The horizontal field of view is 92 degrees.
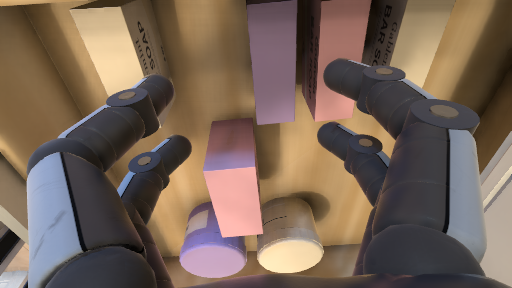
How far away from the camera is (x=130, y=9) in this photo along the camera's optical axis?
0.163 meters

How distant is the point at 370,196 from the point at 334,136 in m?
0.039

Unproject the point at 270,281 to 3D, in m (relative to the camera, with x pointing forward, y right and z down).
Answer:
(0.038, 0.002, 0.021)

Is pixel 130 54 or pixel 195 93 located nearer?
pixel 130 54

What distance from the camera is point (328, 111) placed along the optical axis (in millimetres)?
202

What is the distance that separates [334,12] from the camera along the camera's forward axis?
15.8 centimetres

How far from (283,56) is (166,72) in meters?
0.114

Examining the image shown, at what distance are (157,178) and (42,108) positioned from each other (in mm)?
168

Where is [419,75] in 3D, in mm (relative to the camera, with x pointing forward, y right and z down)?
(187, 124, -52)

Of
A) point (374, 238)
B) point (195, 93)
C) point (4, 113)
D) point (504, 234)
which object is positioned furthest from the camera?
point (195, 93)

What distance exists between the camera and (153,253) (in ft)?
0.288

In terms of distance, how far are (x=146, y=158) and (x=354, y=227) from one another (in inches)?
14.95

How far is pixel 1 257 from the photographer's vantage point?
0.643 meters

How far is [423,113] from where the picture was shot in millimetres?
74

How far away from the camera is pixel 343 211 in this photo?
0.379 metres

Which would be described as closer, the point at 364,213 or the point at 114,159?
the point at 114,159

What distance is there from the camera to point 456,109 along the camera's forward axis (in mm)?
74

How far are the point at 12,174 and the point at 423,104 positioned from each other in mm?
269

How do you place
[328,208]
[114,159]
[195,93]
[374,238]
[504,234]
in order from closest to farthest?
[374,238]
[114,159]
[504,234]
[195,93]
[328,208]

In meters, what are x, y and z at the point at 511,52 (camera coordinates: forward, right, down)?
(0.238, 0.247, -0.089)

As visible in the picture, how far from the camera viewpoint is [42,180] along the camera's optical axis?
2.40 inches

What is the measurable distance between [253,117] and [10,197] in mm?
214

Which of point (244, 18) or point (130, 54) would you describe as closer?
point (130, 54)
